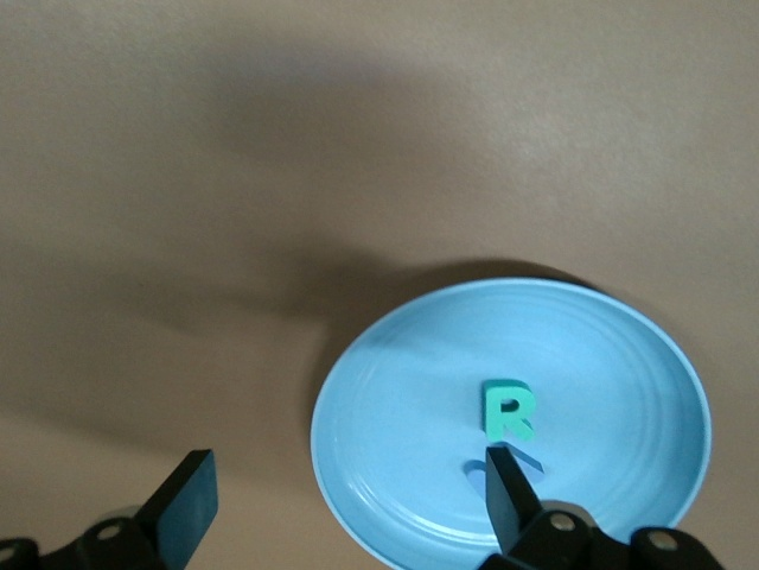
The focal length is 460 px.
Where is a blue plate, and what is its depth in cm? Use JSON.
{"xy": [404, 441], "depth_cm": 25.6}
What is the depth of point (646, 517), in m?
0.243
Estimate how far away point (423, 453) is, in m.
0.258
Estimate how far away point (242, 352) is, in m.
0.251
